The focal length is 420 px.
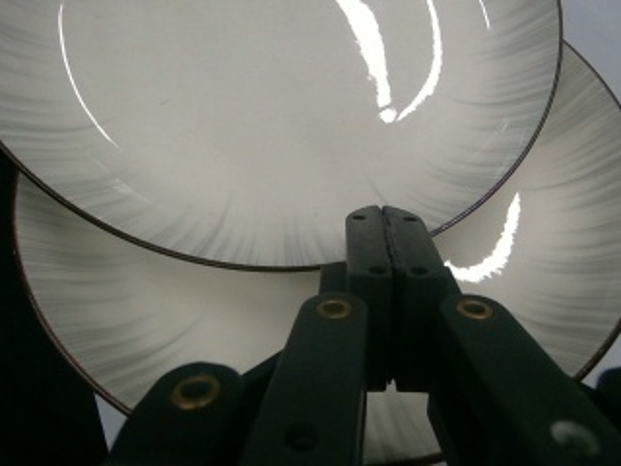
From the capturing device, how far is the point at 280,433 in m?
0.05

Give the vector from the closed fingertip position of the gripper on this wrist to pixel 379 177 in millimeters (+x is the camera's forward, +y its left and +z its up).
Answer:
(43, -7, 27)

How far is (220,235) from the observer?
133 mm

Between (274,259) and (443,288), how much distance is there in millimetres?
67

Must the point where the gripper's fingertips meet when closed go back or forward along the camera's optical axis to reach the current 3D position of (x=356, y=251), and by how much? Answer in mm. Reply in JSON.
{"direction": "back", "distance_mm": 26}

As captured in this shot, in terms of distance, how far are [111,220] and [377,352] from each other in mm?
77

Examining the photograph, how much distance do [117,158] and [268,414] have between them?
0.11m

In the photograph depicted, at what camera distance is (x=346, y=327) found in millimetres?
66

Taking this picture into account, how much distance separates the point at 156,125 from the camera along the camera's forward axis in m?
0.15

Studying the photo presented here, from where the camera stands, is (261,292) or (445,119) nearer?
(261,292)

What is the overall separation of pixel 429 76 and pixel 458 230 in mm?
67

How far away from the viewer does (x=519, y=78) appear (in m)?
0.14

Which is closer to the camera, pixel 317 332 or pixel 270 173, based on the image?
pixel 317 332

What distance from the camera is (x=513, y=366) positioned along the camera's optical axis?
55mm

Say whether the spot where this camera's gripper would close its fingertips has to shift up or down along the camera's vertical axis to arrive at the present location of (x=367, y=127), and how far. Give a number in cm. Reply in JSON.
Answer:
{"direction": "up", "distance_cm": 4.8}

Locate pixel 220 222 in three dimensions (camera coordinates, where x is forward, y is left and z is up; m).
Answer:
(0.138, 0.028, 0.003)

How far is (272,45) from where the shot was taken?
0.548 feet

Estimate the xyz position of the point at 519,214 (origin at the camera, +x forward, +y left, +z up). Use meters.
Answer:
(0.131, -0.068, 0.006)

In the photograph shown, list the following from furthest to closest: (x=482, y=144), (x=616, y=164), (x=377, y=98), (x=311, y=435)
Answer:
(x=377, y=98) > (x=482, y=144) > (x=616, y=164) > (x=311, y=435)

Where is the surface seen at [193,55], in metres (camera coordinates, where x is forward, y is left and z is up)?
(0.157, 0.042, 0.065)

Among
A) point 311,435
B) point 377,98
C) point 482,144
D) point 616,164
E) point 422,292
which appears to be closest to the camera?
point 311,435

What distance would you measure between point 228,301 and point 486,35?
0.13 meters

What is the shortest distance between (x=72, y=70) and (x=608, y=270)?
15.9 centimetres

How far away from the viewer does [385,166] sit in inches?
6.18

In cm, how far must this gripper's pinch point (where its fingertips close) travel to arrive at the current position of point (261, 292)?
4.2

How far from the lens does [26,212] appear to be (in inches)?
4.58
